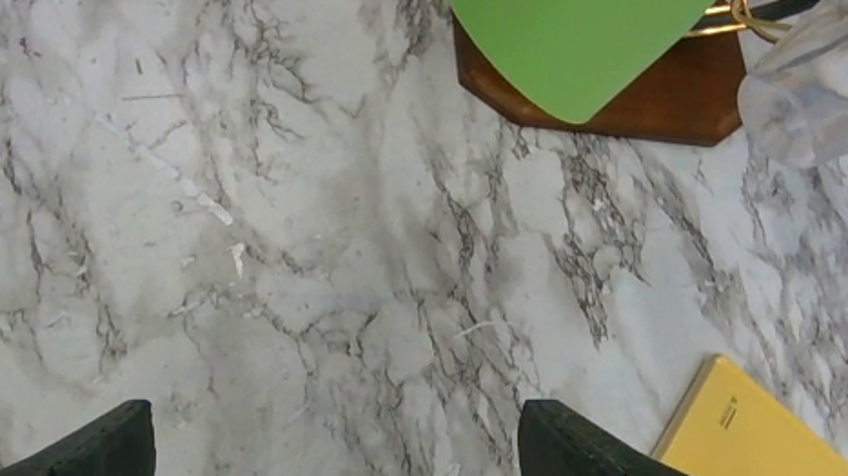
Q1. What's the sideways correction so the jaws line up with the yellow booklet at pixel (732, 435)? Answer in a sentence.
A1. The lateral offset of the yellow booklet at pixel (732, 435) from the gripper fingertips is 21.4 centimetres to the right.

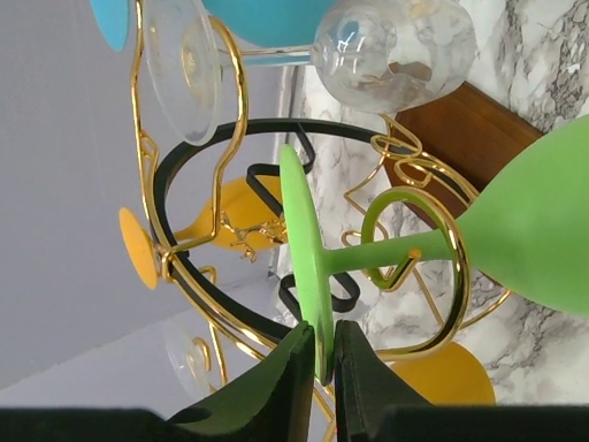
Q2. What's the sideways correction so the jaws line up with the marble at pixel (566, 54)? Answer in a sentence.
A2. The lateral offset of the marble at pixel (566, 54) from the gripper fingertips is 17.1 centimetres to the right.

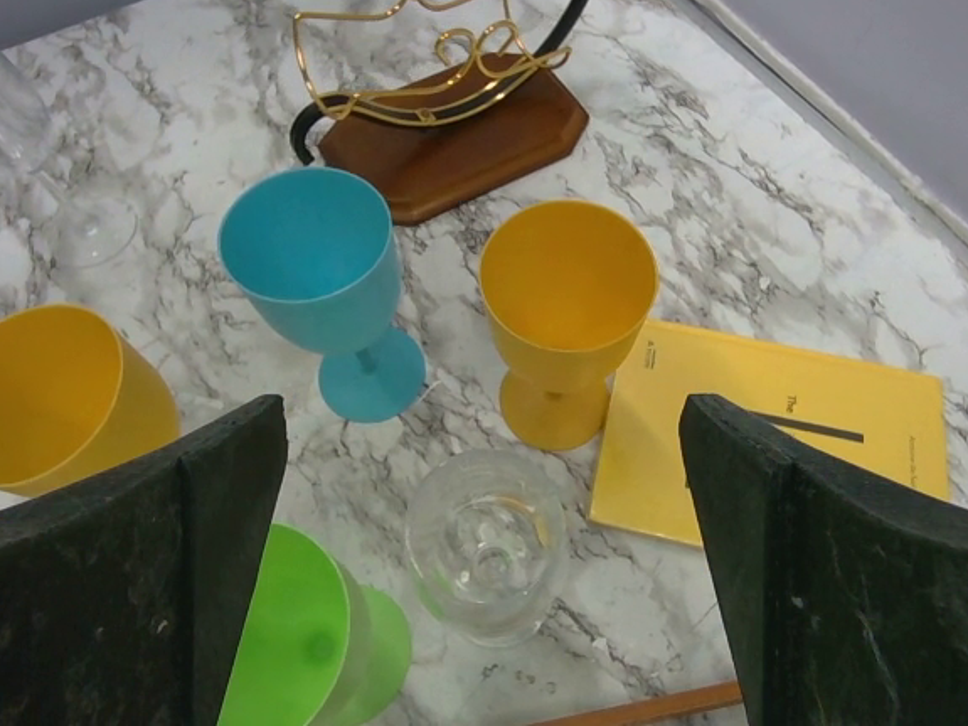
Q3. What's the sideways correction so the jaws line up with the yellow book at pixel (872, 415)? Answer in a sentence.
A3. The lateral offset of the yellow book at pixel (872, 415) from the gripper fingertips is 24.4 centimetres to the right.

